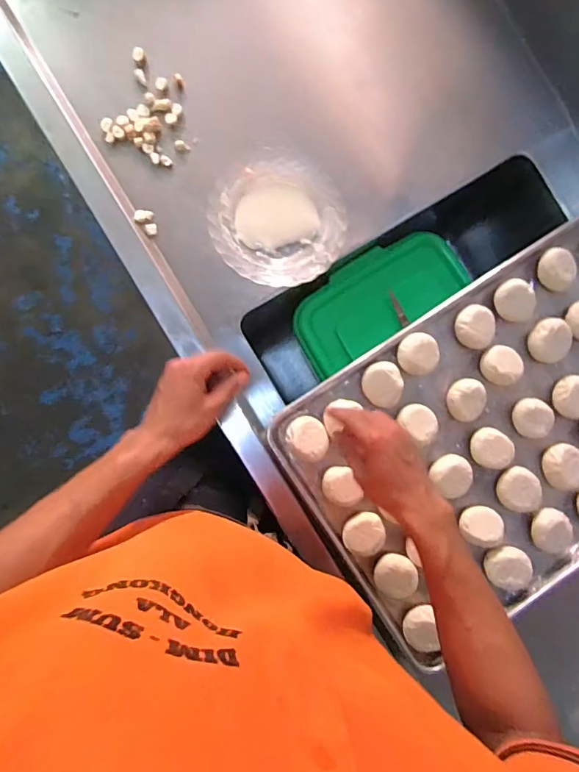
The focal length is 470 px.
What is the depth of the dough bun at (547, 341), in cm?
64.6
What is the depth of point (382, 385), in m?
0.612
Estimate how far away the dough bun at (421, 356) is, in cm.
63.1
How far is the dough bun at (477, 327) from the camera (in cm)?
64.0
